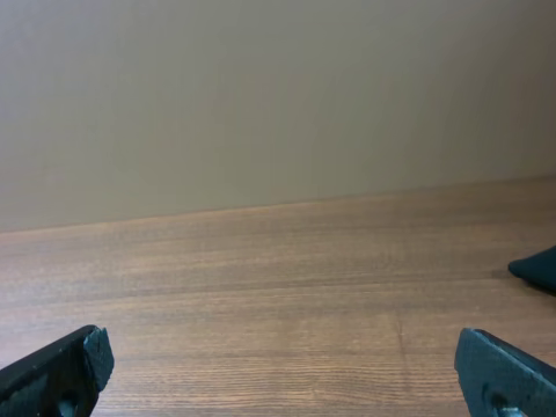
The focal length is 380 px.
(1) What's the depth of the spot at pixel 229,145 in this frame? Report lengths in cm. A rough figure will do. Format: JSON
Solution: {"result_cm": 59}
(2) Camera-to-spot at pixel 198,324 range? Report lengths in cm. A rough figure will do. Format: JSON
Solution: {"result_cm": 39}
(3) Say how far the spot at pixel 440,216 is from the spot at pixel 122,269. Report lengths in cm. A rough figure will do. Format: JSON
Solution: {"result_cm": 44}
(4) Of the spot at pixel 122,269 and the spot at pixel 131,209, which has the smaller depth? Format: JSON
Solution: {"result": "spot at pixel 122,269"}
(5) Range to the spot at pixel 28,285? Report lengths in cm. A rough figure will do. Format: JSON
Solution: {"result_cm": 51}
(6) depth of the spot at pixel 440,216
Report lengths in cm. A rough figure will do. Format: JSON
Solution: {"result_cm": 52}
